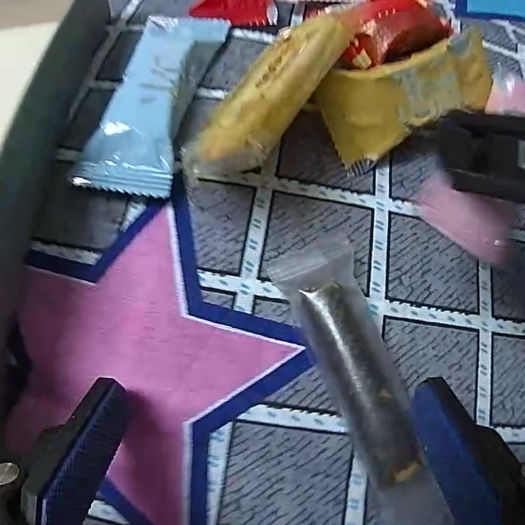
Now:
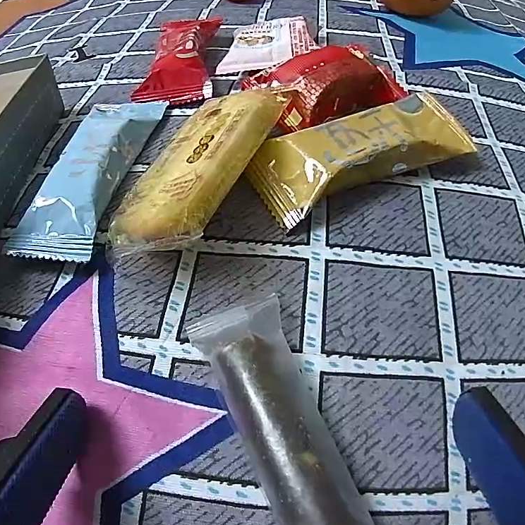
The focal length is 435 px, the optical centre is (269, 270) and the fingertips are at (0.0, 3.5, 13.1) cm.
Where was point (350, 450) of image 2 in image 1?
[405, 386]
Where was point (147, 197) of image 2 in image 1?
[224, 128]
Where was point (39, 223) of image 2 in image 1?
[108, 151]
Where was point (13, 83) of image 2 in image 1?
out of view
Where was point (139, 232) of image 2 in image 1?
[215, 163]
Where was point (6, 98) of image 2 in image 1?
[58, 7]
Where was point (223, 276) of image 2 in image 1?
[297, 217]
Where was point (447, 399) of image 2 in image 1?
[480, 348]
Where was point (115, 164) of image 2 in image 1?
[183, 90]
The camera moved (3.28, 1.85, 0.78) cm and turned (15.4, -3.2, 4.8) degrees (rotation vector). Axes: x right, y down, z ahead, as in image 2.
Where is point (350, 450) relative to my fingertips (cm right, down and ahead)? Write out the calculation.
Same point in image 1: (405, 386)
Lens distortion: significant, but it mostly cancels in the depth
Corrected for the turn = (405, 386) rotated by (-15.4, 3.2, -4.8) degrees = (466, 513)
Shift in x = 466 - 350 = 116 px
Pixels from centre = 466 - 269 = 197 px
Depth = (focal length * move right - pixels from centre * move ahead) / shift = (435 * 3.28 - 197 * 0.78) / 116 = (1426.8 - 153.66) / 116 = 1273.14 / 116 = 11.0 cm
Right of the camera ~ 2.2 cm
Down from the camera ~ 4.9 cm
Offset = (right, down, depth) - fingertips = (2.2, 4.9, 11.0) - (0.0, 3.5, 13.1) = (2.2, 1.4, -2.1) cm
Between the fingers? maybe
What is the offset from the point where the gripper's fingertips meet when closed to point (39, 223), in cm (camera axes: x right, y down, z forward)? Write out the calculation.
Same point in image 1: (108, 151)
Lens distortion: too large to triangulate
Depth ~ 13.9 cm
Right of the camera ~ -8.2 cm
Down from the camera ~ -1.7 cm
Offset = (right, down, depth) - fingertips = (-8.2, -1.7, 13.9) - (0.0, 3.5, 13.1) = (-8.2, -5.2, 0.8) cm
Between the fingers? no
